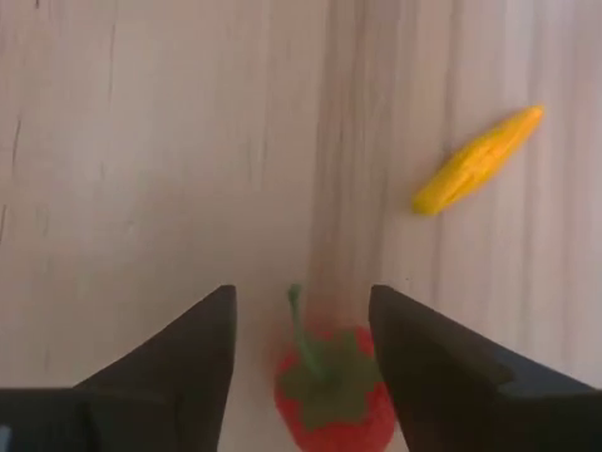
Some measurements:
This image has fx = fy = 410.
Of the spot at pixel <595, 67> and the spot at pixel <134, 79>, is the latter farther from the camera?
no
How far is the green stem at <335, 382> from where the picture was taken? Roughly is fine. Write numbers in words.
thirteen centimetres
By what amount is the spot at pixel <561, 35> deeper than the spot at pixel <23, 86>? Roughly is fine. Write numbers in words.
six centimetres
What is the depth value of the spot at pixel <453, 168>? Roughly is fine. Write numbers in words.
fifteen centimetres
